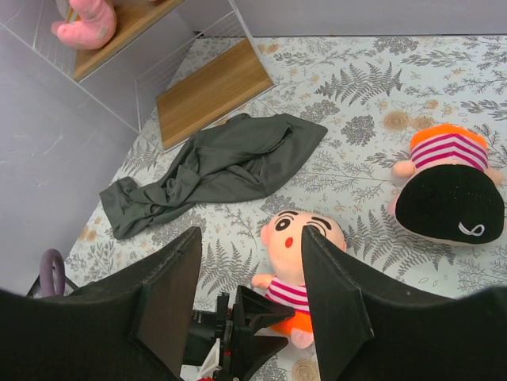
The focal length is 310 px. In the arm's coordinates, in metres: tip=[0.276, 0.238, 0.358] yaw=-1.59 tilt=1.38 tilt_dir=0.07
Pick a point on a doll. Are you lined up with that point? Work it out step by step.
Doll: at (449, 202)
Where the gripper would land, going straight down: (363, 314)
Gap right in the image ~ 0.123 m
Gap up in the image ~ 0.099 m
Image right, in the arm's axes = (cos(yaw), sin(yaw)) = (cos(-1.59), sin(-1.59)) = (-0.019, -1.000)
Image up, in the arm's axes = (-sin(yaw), cos(yaw)) = (1.000, -0.019)
Move = gap right * image right + gap up * image up = 0.123 * (-0.019, -1.000) + 0.099 * (1.000, -0.019) = (0.097, -0.125) m
Goal = tip + move = (0.276, 0.238) + (0.097, -0.125) = (0.373, 0.113) m
Length of the move = sqrt(0.097**2 + (-0.125)**2) = 0.158 m
Lined up (within 0.02 m)? 0.158 >= 0.02, so no
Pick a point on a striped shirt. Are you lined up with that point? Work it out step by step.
Striped shirt: at (446, 146)
Where the gripper would land, going straight down: (363, 314)
Gap right in the image ~ 0.142 m
Gap up in the image ~ 0.182 m
Image right, in the arm's axes = (cos(yaw), sin(yaw)) = (cos(-1.59), sin(-1.59)) = (-0.019, -1.000)
Image up, in the arm's axes = (-sin(yaw), cos(yaw)) = (1.000, -0.019)
Move = gap right * image right + gap up * image up = 0.142 * (-0.019, -1.000) + 0.182 * (1.000, -0.019) = (0.179, -0.145) m
Goal = tip + move = (0.276, 0.238) + (0.179, -0.145) = (0.455, 0.093) m
Length of the move = sqrt(0.179**2 + (-0.145)**2) = 0.230 m
Lined up (within 0.02 m)? 0.230 >= 0.02, so no
